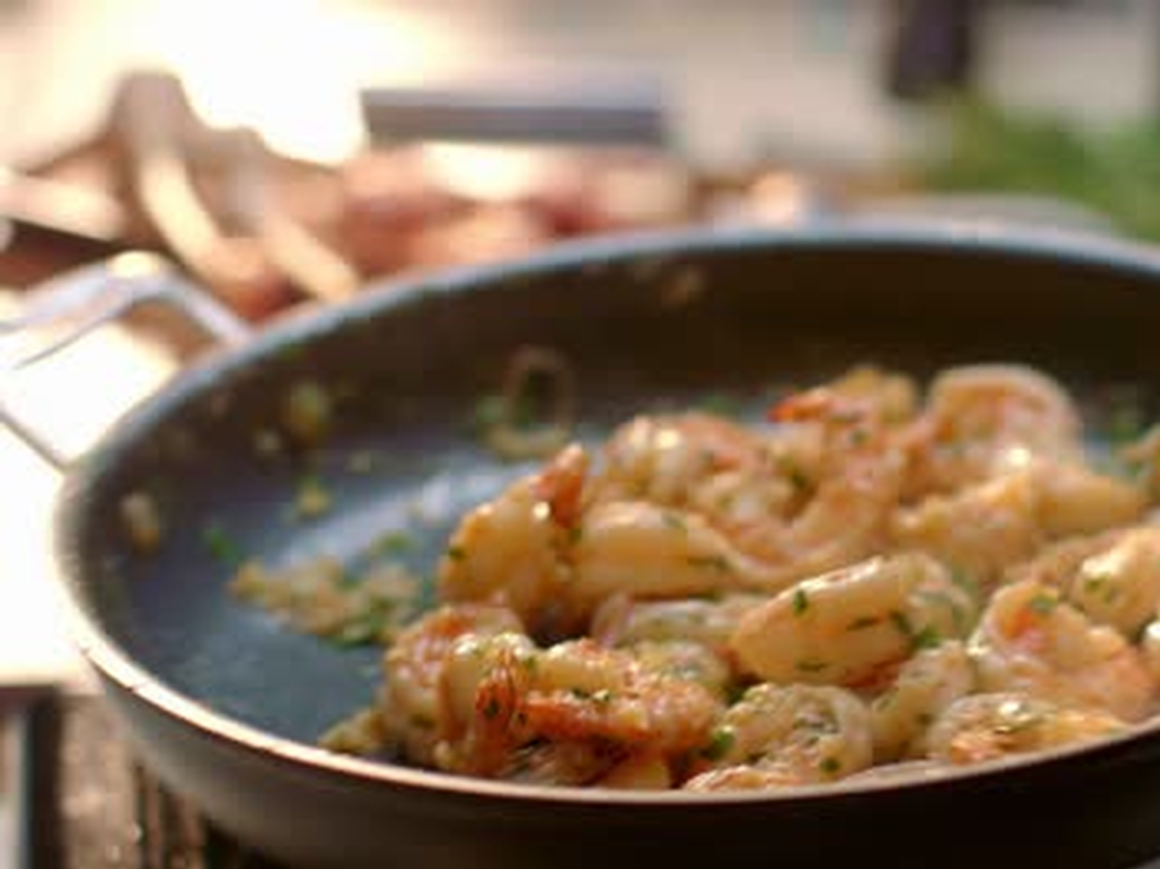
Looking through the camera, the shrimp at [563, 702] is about 56.9 centimeters away.
